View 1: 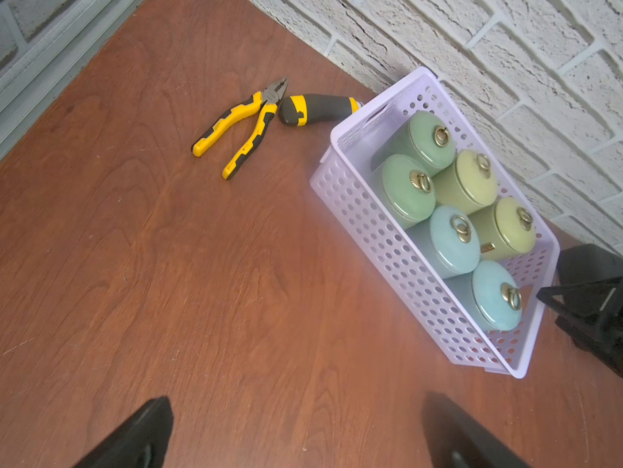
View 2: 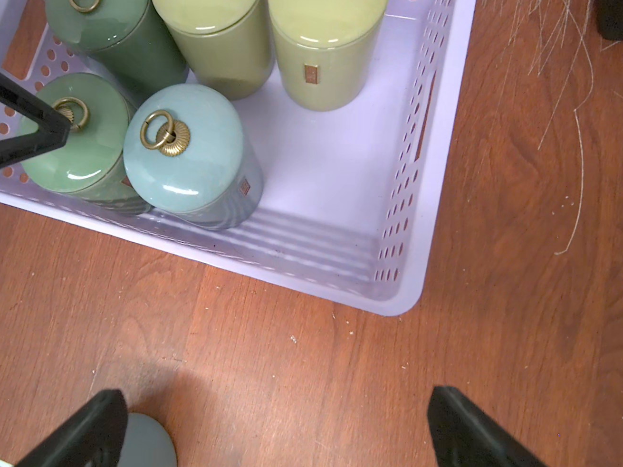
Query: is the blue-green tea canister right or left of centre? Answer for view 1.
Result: right
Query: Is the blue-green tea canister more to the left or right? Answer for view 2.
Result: left
